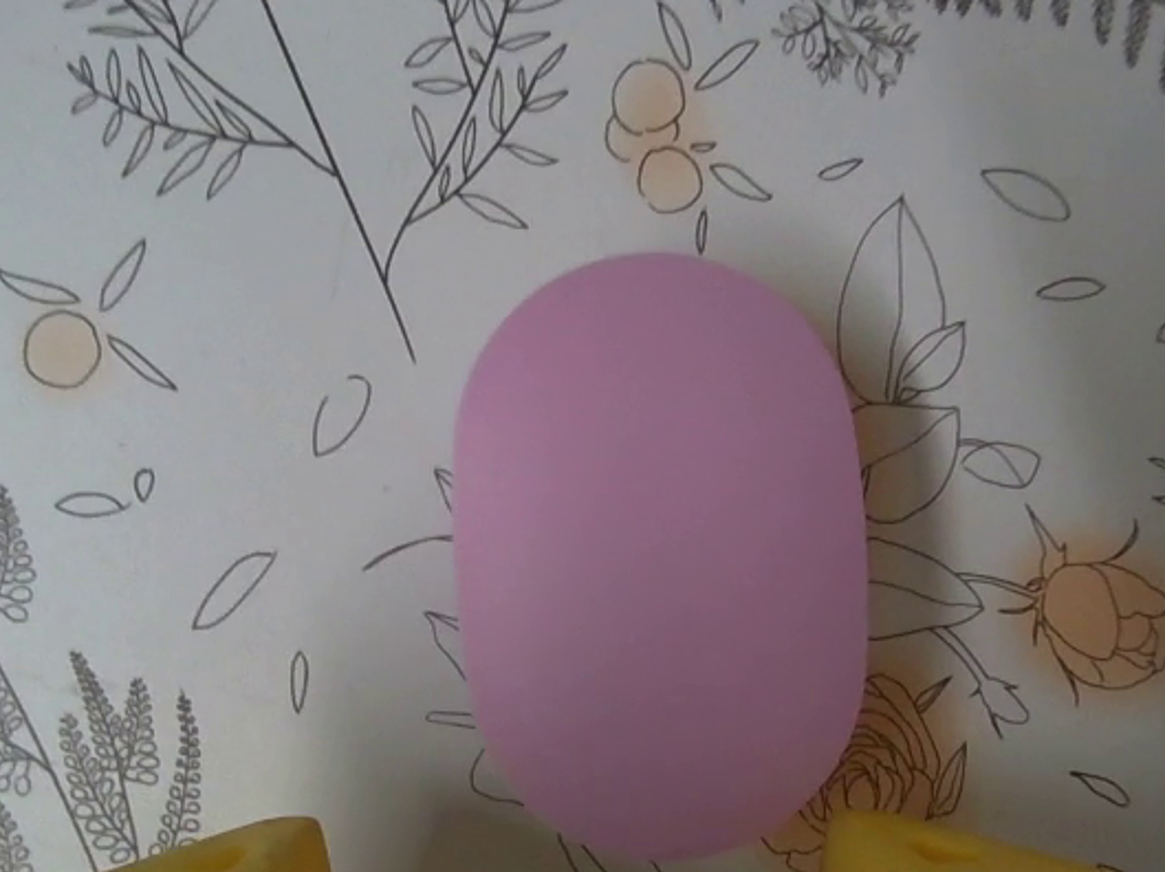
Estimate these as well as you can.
How long does the pink charging case measure from end to end? Reply in plain English. Lengthwise, the pink charging case comes in at around 59 mm.
21 mm: is the pink charging case wider than that? Yes or no? yes
Looking at this photo, what's the depth of the pink charging case? Reply in plain English. The distance from the camera to the pink charging case is 82 mm.
